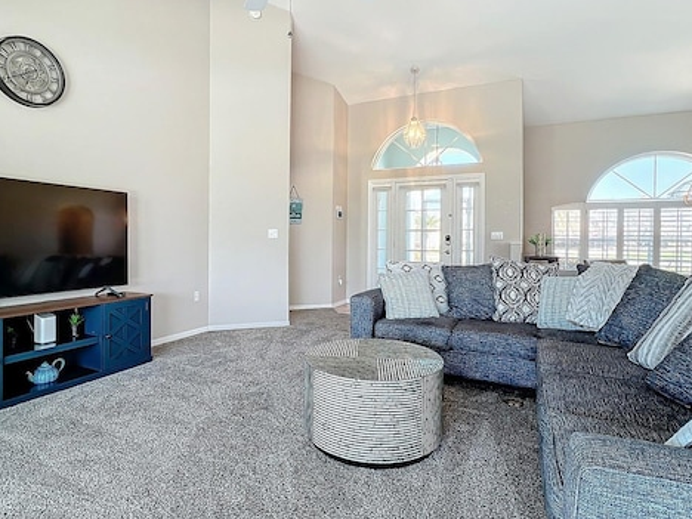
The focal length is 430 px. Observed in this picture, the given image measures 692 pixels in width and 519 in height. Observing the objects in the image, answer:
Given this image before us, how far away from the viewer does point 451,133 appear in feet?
21.6

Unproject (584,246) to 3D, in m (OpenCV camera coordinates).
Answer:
(4.20, -0.25, 7.80)

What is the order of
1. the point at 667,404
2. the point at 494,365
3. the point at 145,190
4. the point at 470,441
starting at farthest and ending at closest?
1. the point at 145,190
2. the point at 494,365
3. the point at 470,441
4. the point at 667,404

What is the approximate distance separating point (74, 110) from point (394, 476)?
138 inches

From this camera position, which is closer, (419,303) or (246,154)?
(419,303)

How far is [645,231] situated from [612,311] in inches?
228

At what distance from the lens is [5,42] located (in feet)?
9.32

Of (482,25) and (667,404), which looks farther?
(482,25)

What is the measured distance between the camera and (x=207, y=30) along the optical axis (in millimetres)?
4500

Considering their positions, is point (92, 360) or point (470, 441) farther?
point (92, 360)

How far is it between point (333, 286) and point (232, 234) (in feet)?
6.95

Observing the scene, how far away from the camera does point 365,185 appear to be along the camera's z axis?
7.03m

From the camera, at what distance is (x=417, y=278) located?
348 centimetres

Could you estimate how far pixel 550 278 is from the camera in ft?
10.6

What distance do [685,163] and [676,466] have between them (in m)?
8.16

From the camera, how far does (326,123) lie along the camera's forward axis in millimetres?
6312

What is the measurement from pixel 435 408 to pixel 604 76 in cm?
592

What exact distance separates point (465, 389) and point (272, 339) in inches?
82.4

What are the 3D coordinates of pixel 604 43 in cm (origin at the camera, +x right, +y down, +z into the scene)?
(303, -255, 514)

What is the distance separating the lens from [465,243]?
6.58m

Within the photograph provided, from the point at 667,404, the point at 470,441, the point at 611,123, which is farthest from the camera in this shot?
the point at 611,123

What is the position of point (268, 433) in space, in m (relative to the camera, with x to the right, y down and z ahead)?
(-0.43, 0.94, 2.33)

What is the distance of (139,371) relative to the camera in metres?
3.34
